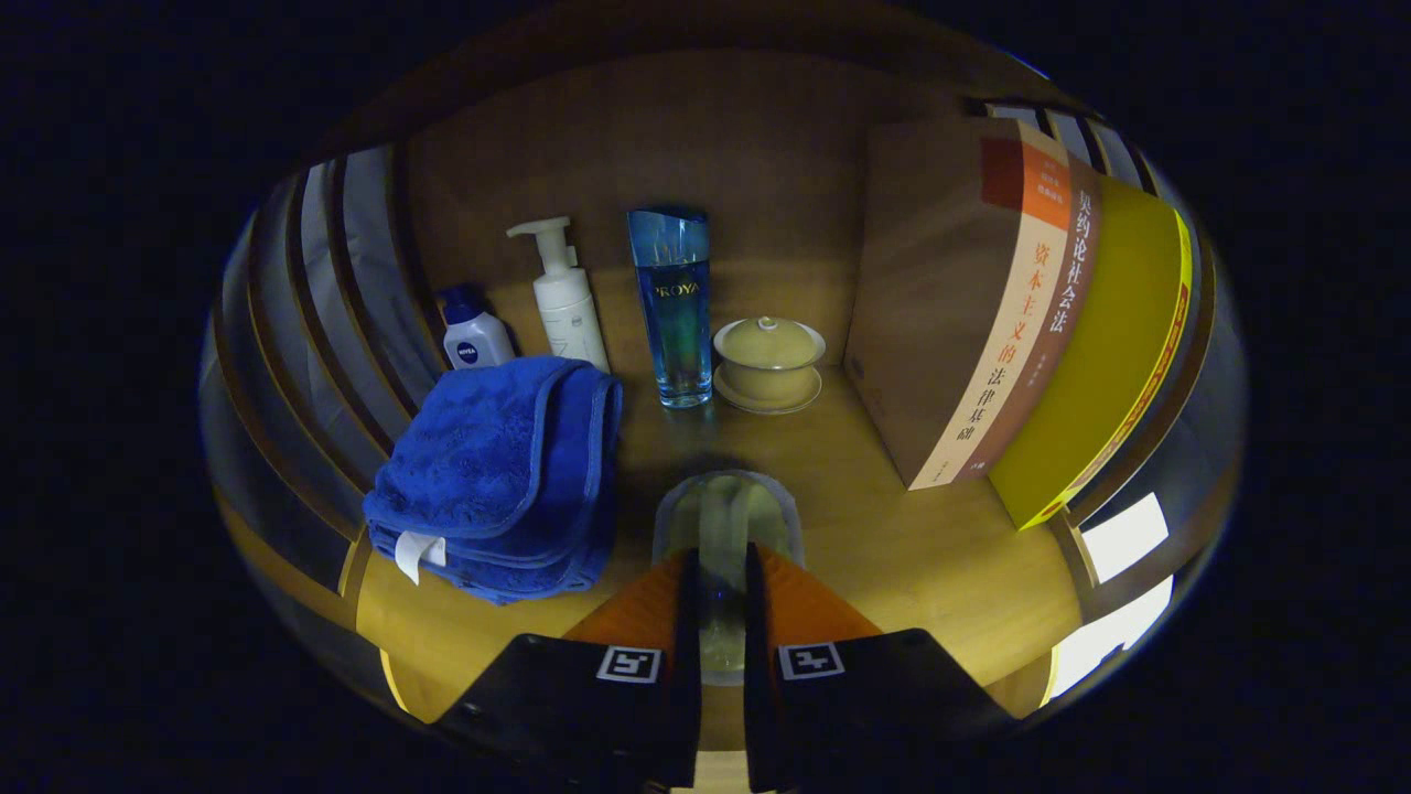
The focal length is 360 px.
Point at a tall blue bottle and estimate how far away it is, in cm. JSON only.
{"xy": [674, 308], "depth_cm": 25.2}
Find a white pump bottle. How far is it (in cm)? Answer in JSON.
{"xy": [564, 299], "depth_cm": 28.2}
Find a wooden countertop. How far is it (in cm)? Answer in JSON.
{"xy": [881, 551], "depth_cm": 19.6}
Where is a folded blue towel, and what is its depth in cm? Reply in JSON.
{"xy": [496, 473], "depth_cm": 17.5}
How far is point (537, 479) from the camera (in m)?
0.18
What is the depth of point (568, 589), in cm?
16.5
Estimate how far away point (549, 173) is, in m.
0.24
